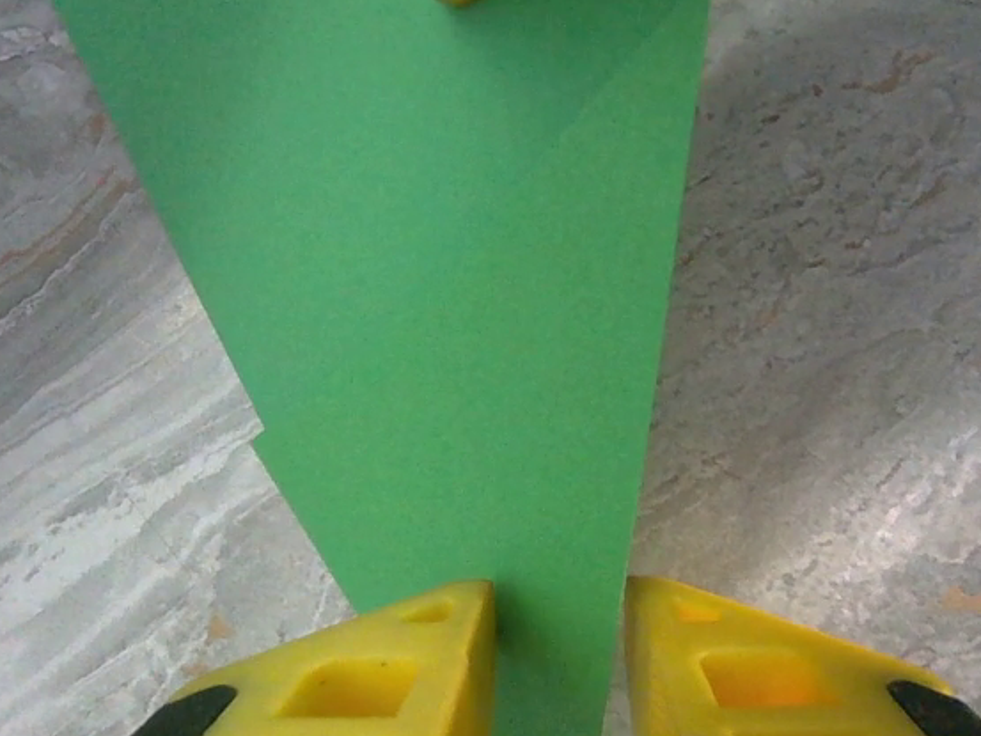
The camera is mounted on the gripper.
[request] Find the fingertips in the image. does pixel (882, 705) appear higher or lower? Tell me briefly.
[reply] Pixel (882, 705) is lower in the image.
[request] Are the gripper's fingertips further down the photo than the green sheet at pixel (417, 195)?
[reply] Yes.
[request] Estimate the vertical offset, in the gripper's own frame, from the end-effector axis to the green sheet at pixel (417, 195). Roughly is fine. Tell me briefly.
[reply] Looks like 0.05 metres up.
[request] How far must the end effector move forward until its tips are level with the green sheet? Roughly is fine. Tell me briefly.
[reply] Approximately 0.03 metres.
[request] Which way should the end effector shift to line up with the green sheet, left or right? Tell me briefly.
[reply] Confirmed: left.
